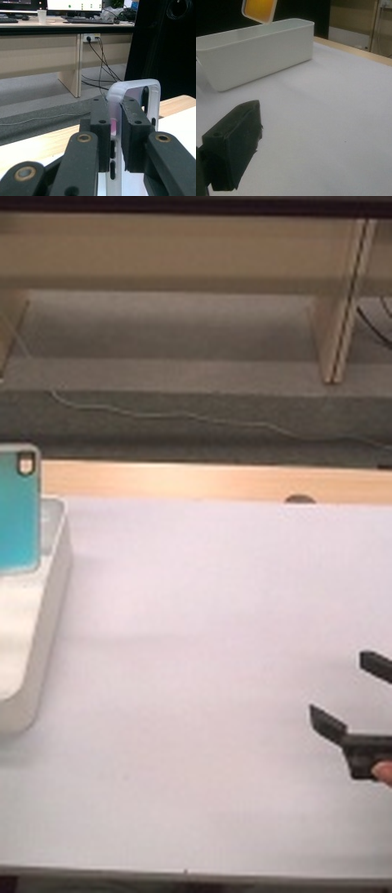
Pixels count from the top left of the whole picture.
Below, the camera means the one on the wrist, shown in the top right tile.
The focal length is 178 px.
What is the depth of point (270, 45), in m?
0.388
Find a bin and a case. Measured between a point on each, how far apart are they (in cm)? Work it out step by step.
Bin: pixel (251, 51), depth ≈ 36.6 cm
Case: pixel (259, 10), depth ≈ 37.2 cm
Difference in the image plane ≈ 8.9 cm
Depth difference = 37.2 − 36.6 = 0.6 cm
Total distance = √(difference in the image plane² + depth difference²) = √(8.9² + 0.6²) = 8.9 cm
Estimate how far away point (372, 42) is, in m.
1.792
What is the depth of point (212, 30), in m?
0.772
